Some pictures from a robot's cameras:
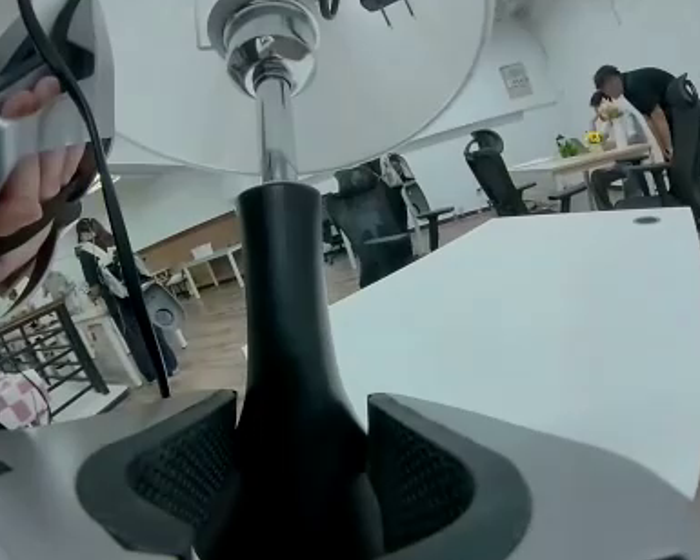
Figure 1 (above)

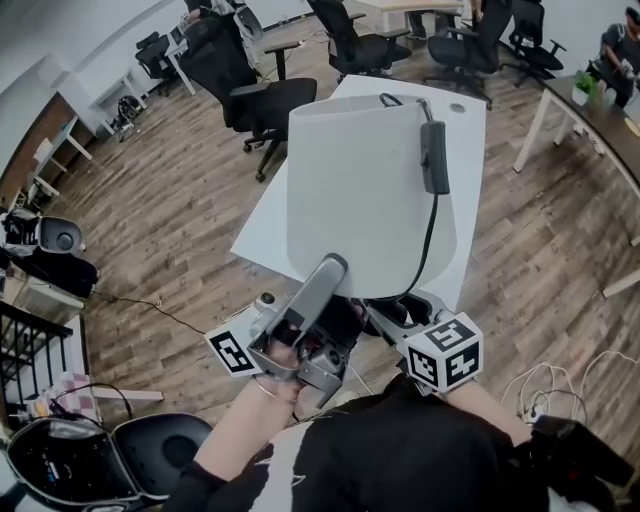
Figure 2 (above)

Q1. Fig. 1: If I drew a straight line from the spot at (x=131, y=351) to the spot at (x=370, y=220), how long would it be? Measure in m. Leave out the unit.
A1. 2.40

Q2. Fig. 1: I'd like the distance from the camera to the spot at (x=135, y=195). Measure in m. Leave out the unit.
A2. 4.66

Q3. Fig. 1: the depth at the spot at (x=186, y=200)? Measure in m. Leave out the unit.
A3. 4.69

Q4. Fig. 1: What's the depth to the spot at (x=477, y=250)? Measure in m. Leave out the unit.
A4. 0.72

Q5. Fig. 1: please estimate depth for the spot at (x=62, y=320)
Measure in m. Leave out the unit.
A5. 1.62

